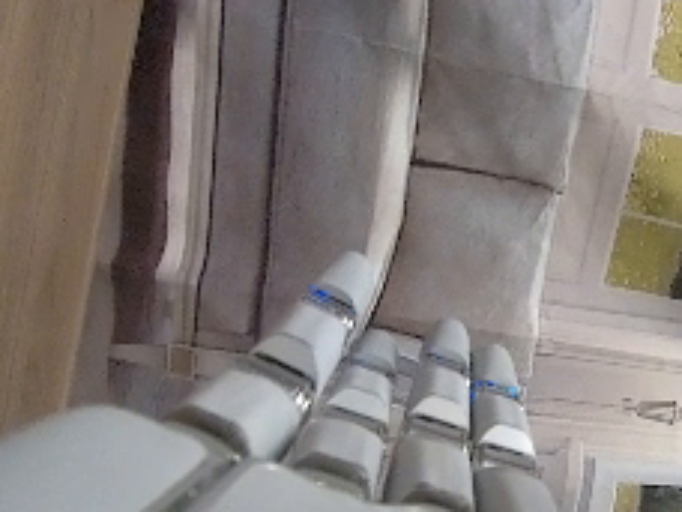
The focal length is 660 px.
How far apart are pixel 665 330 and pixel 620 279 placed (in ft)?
0.24

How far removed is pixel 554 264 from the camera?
0.65 m

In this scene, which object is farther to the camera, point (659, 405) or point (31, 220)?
point (659, 405)

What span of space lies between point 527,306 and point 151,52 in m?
0.38

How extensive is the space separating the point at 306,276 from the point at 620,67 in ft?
1.11

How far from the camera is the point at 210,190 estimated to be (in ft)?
2.16

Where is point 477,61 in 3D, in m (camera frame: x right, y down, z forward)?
(0.125, -0.162, 0.619)

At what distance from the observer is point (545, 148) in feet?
2.04

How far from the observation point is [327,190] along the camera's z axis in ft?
2.15

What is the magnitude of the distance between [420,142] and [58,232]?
11.53 inches

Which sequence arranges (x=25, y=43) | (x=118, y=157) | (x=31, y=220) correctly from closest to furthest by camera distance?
(x=25, y=43) < (x=31, y=220) < (x=118, y=157)

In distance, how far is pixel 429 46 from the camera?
0.63 meters

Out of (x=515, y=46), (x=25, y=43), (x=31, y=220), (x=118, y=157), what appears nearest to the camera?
(x=25, y=43)

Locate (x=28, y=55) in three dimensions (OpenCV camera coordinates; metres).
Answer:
(-0.171, -0.105, 0.491)

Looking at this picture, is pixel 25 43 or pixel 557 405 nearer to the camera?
pixel 25 43

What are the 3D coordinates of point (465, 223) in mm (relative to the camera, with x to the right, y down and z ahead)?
(121, -31, 653)

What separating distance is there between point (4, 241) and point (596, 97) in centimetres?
45.7

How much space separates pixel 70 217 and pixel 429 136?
0.29 m

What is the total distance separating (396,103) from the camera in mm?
645

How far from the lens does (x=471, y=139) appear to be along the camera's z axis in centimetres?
64.3

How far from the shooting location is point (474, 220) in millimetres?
652

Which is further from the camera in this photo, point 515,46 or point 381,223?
point 381,223

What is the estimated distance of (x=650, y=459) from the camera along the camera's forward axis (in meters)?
0.63
